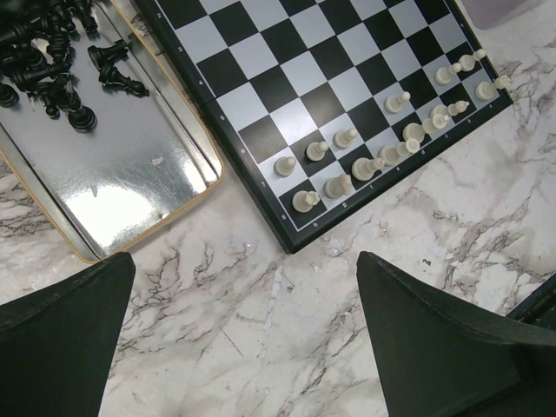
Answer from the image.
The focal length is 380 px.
Operator: Is pixel <0, 340> farther from the camera than pixel <422, 238>?
Robot: no
Operator: Is pixel <90, 129> farther from the camera than pixel <340, 99>?
Robot: no
Operator: Could you estimate how far pixel <319, 355> is from the camera, in cm? Use a full sentence.
Robot: Pixel <319, 355> appears at a camera distance of 32.4 centimeters.
Operator: Compute the depth of pixel <71, 58> in camera coordinates. Use cm. Use a full sentence.
Robot: The camera sees pixel <71, 58> at a depth of 29.1 centimeters.
Operator: Looking at this photo, what's the depth of pixel <225, 124>, in cm? Use a full sentence.
Robot: From where the picture was taken, pixel <225, 124> is about 30.6 centimeters away.
Operator: Tell me how far it is between pixel <0, 340> and pixel <319, 355>. Use cm. Use a full sentence.
Robot: A straight line from pixel <0, 340> to pixel <319, 355> would be 28.8 centimeters long.
